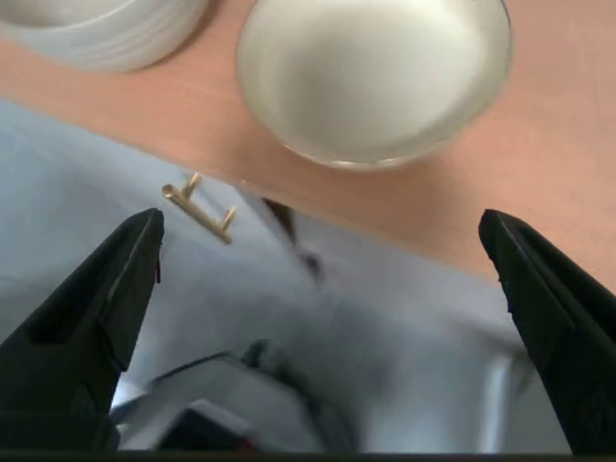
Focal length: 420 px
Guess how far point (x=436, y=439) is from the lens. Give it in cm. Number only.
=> 86.9
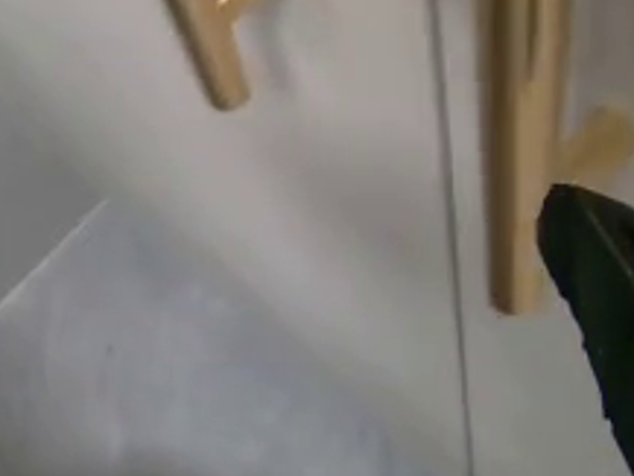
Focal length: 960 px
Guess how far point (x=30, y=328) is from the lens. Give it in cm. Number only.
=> 84.8
